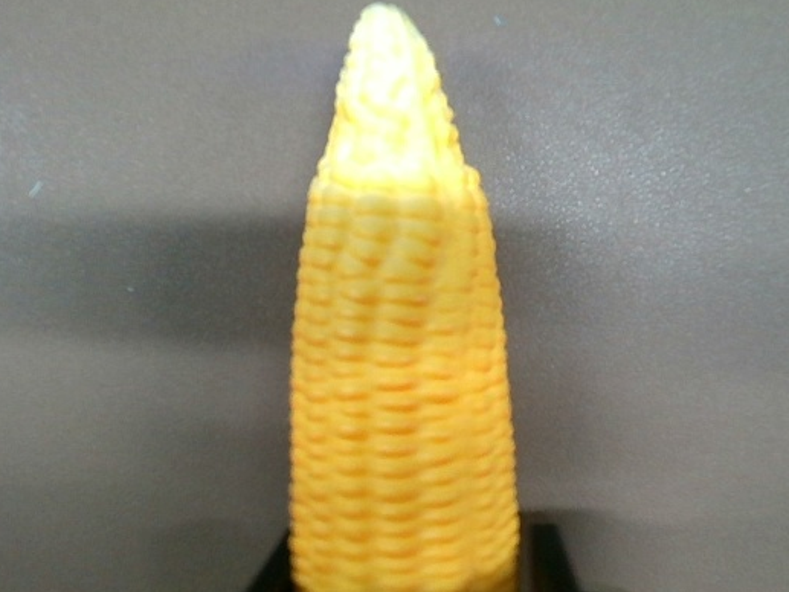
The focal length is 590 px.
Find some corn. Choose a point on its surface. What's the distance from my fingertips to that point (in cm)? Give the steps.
Where the fingertips would meet: pixel (424, 548), depth: about 16.4 cm
Corn: pixel (403, 510), depth: about 11.5 cm
Ahead = object depth - fingertip depth = 11.5 - 16.4 = -4.9 cm
Right of the fingertips: about -0.1 cm
Down from the fingertips: about -2.5 cm
Straight-line distance = sqrt(ahead^2 + right^2 + down^2) = sqrt((-4.9)^2 + (-0.1)^2 + (-2.5)^2) = 5.5 cm
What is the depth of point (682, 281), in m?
0.138
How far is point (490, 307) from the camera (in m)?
0.122
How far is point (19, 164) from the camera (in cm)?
13.3
